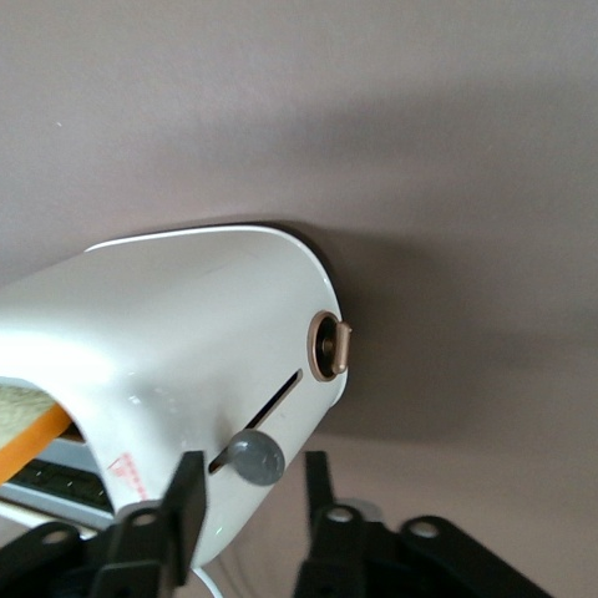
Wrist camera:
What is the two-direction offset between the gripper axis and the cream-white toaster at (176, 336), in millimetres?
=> Left 35 mm, then up 33 mm.
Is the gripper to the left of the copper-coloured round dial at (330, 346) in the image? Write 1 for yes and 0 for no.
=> 1
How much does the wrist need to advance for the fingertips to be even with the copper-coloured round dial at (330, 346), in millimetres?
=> 117 mm.
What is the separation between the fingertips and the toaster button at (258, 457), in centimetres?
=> 3.1 cm.
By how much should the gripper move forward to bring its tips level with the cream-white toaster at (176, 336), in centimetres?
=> 4.3 cm.
